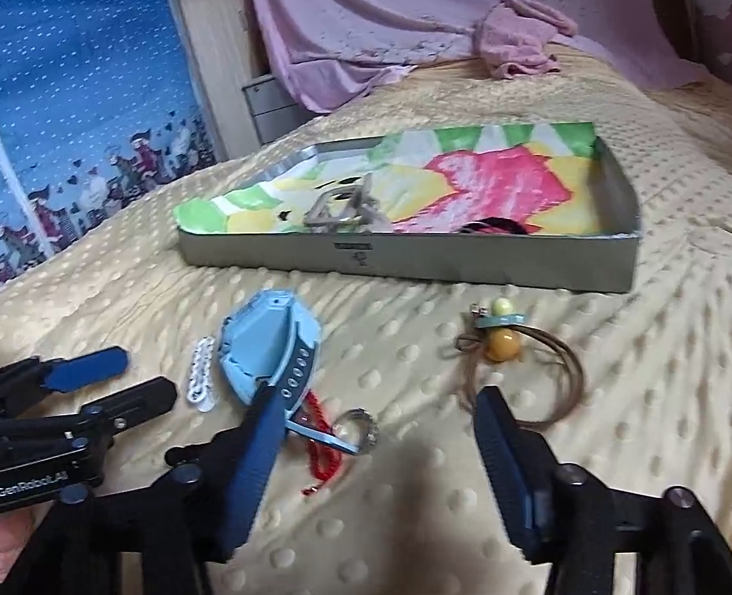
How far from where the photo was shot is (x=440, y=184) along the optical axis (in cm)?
37.3

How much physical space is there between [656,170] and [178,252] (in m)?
0.47

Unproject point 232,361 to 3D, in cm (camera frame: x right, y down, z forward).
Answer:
(-7.1, 3.4, 20.4)

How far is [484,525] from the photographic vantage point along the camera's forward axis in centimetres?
11.8

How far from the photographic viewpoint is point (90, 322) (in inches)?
10.63

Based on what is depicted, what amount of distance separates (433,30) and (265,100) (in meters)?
0.71

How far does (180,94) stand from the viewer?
1.08 m

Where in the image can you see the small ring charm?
(364, 425)

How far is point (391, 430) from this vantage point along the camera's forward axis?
16.4 centimetres

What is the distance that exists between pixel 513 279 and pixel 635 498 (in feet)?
0.52

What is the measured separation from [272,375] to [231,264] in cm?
14.6

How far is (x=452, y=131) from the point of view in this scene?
41.4 centimetres

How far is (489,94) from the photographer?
0.77 meters

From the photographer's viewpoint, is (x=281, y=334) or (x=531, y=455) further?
(x=281, y=334)

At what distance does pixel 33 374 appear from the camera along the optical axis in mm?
173

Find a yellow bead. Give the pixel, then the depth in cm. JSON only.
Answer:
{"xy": [502, 344], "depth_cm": 18.0}

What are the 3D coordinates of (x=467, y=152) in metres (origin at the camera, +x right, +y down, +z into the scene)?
(0.109, -0.155, 0.402)

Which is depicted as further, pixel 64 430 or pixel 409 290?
pixel 409 290

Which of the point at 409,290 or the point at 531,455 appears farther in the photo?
the point at 409,290
